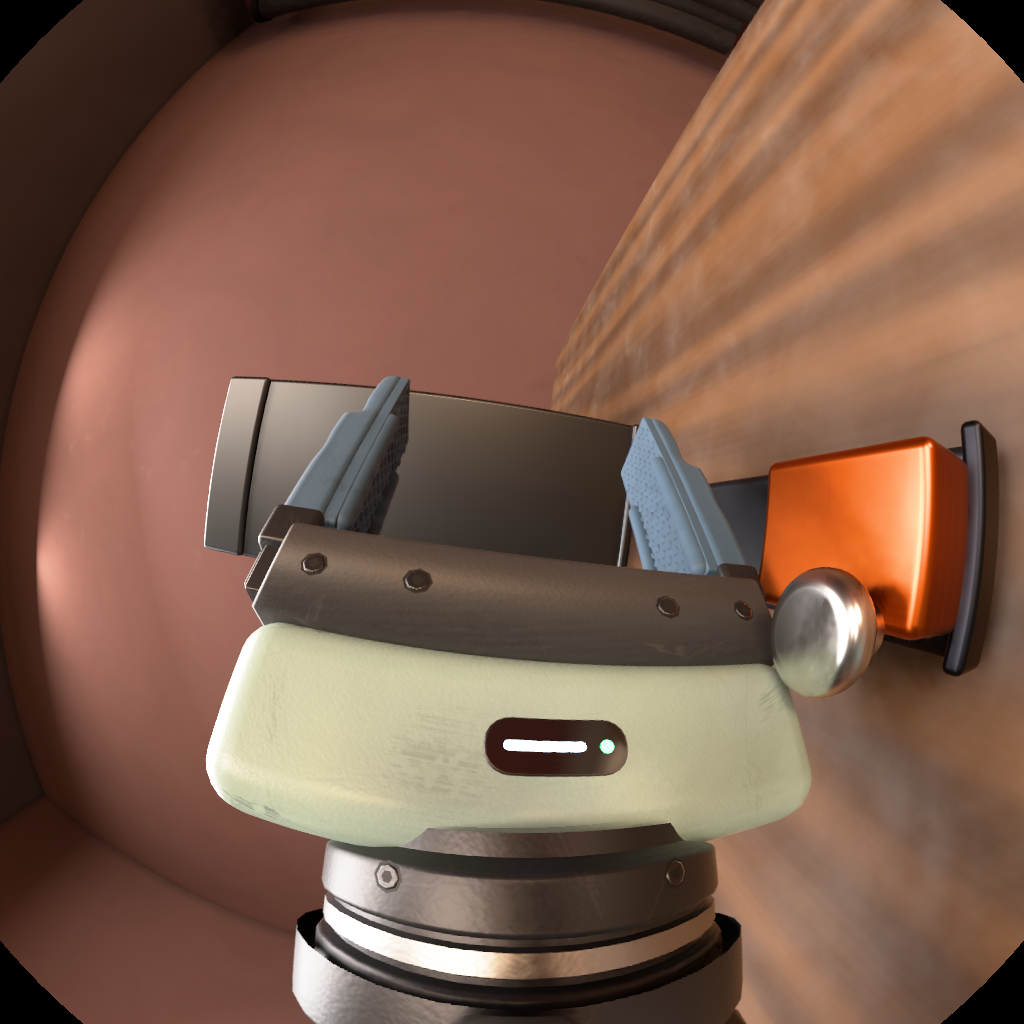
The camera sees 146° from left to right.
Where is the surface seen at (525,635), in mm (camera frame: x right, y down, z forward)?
(2, 18, 58)

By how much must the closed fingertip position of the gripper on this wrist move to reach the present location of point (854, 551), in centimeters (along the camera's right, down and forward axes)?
(6.2, 4.0, -9.2)

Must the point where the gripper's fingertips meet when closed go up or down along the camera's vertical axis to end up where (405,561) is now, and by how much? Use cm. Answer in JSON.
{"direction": "down", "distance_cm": 4.1}

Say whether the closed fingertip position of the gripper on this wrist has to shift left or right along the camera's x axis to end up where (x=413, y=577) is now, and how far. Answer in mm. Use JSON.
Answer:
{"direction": "left", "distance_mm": 20}

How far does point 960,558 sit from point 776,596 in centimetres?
4.6

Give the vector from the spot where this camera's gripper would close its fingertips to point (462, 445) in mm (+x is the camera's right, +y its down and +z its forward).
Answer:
(-39, -14, 128)

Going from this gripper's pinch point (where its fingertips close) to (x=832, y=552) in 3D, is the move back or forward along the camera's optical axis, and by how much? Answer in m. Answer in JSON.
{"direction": "back", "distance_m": 0.086}

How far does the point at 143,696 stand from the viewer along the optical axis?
2.227 ft

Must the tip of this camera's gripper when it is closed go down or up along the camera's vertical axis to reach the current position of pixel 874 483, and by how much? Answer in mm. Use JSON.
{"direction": "down", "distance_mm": 27}

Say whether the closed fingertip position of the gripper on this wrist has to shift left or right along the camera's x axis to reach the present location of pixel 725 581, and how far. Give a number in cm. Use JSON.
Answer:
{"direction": "right", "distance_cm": 3.9}

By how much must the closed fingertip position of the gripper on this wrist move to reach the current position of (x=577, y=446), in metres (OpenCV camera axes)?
(0.043, -0.015, 0.137)

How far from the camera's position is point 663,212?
0.257 meters

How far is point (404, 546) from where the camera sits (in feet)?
0.219

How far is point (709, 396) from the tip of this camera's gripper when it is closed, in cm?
11.7

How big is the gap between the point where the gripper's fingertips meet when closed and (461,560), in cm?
9.3

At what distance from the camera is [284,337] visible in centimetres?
74.2

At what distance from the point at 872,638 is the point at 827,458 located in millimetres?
44

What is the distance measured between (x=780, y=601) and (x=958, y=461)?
4.9 centimetres

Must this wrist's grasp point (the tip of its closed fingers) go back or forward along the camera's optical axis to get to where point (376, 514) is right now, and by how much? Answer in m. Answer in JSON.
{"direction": "back", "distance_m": 0.034}

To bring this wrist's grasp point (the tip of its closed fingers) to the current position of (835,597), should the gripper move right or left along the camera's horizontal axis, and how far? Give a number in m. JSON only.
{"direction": "right", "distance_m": 0.044}
